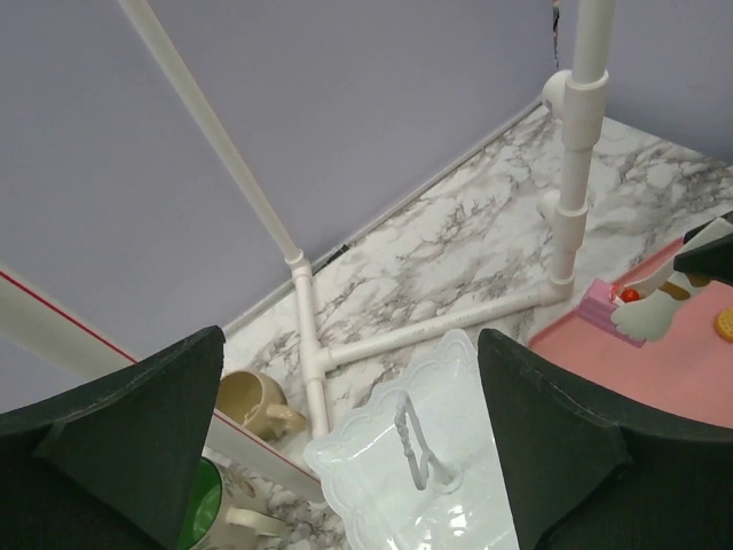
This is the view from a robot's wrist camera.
the spot at pixel x=26, y=63 vs the spot at pixel x=630, y=434, which is further away
Answer in a sentence.
Answer: The spot at pixel x=26, y=63 is farther.
How much more depth does the spot at pixel x=63, y=389 have than the spot at pixel x=222, y=24? Tell me briefly.
Answer: Roughly 14.9cm.
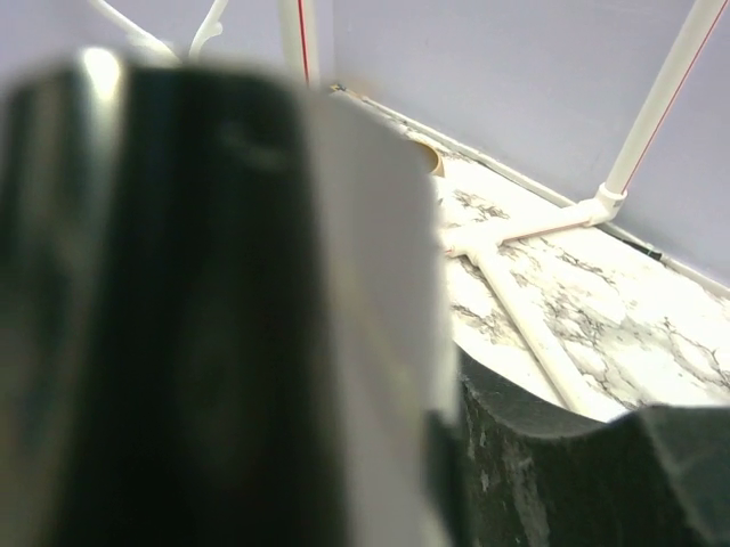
the spot at pixel x=469, y=81 vs the spot at pixel x=630, y=282, which is further away
Answer in a sentence.
Answer: The spot at pixel x=469, y=81 is farther.
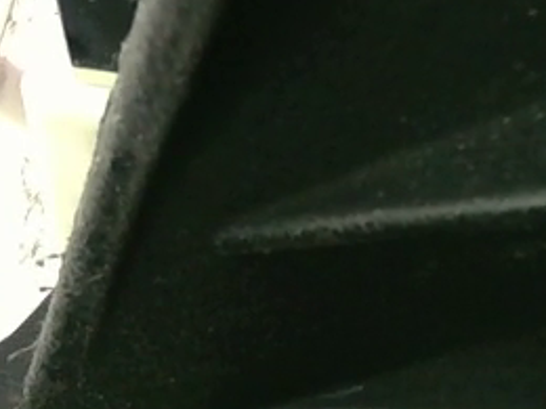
the spot at pixel x=190, y=330 vs the spot at pixel x=9, y=70, which is further away
Answer in a sentence.
Answer: The spot at pixel x=9, y=70 is farther.
